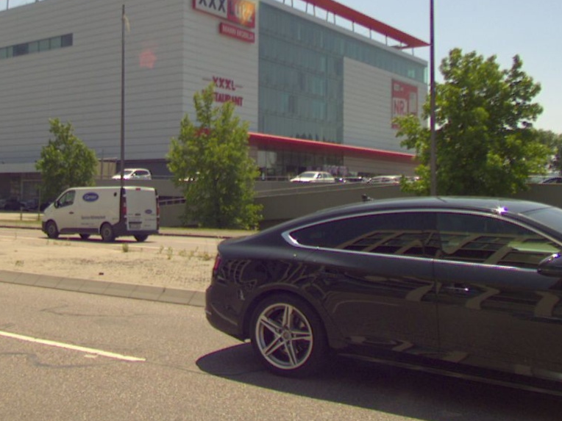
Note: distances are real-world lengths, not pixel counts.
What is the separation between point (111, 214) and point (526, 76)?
1793 cm

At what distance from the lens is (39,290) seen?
34.8ft

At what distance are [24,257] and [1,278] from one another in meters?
3.12

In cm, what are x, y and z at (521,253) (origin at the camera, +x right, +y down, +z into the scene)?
(179, 31, 627)

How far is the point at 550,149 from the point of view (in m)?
32.2

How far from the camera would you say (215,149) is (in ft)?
125

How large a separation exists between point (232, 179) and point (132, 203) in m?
14.4

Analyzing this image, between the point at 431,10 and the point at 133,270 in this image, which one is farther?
the point at 431,10

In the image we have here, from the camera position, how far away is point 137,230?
2413 cm

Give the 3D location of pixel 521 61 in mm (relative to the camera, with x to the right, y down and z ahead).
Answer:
(9388, -5935, 32381)

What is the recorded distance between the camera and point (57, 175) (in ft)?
152

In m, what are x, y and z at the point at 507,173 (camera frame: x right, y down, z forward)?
(8.47, -1.44, 31.09)

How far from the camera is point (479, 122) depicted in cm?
3175

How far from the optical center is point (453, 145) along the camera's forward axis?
33118 millimetres

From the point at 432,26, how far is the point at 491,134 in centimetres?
568

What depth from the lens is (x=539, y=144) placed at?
3251 centimetres

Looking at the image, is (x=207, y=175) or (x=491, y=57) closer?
(x=491, y=57)

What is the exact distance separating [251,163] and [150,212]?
1602 centimetres

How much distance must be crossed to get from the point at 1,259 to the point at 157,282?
5.12 metres

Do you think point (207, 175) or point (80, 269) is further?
point (207, 175)

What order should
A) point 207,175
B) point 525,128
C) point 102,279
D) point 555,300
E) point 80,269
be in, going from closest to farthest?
point 555,300 < point 102,279 < point 80,269 < point 525,128 < point 207,175

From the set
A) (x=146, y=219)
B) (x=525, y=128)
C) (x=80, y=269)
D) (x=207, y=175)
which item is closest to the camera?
(x=80, y=269)

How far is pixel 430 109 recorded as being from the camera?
33176 millimetres
